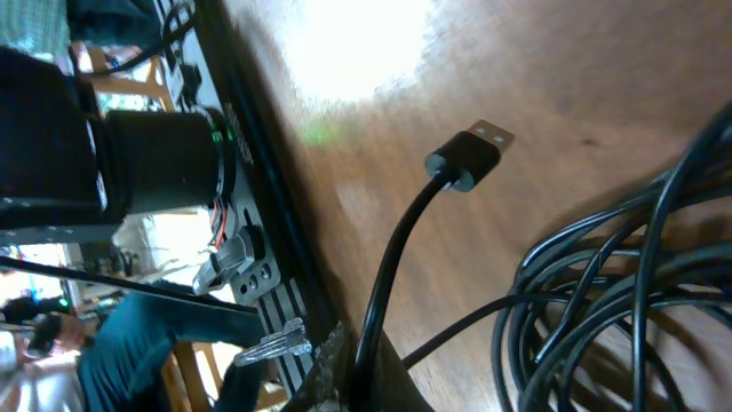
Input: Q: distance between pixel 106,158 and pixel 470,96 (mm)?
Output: It's about 185 millimetres.
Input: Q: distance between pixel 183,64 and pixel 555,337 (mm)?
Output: It's about 292 millimetres.
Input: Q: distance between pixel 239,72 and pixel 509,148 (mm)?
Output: It's about 212 millimetres.
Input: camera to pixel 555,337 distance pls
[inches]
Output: The camera is 4.9 inches from pixel 555,337.
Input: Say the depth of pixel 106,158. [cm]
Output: Close to 19.5 centimetres.
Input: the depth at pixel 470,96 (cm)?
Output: About 14.8 centimetres from the camera.
